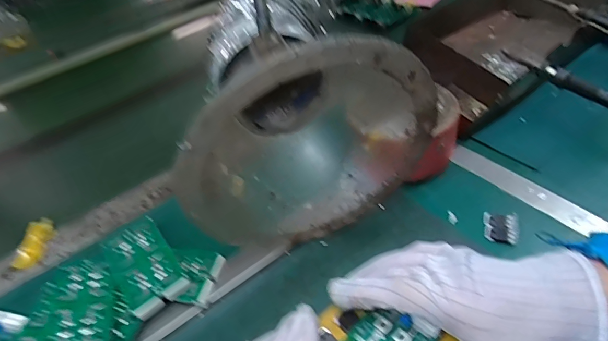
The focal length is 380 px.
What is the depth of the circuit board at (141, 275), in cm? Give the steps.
Edge pixels: (121, 232), (162, 307)
True span ≈ 8.5 cm
Span in pixels = √((162 − 121)² + (307 − 232)²) = 85 px
Depth = focal length × true span ÷ span in pixels = 380 × 8.5 ÷ 85 = 38.0 cm
